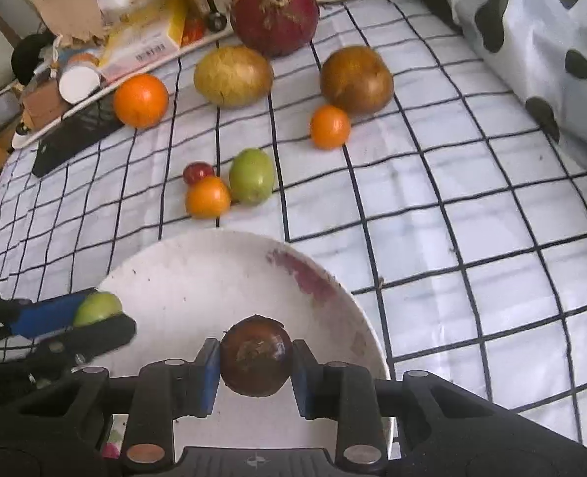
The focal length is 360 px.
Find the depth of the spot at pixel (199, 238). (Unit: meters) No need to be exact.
0.20 m, roughly.
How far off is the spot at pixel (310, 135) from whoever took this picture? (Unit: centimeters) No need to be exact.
24 cm.
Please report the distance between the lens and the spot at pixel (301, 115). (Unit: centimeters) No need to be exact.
The depth is 26 cm.
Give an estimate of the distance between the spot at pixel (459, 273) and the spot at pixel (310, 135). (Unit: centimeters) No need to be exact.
The distance is about 13 cm.
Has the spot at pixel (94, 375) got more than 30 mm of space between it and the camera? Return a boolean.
True
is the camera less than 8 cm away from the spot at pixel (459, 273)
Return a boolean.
False
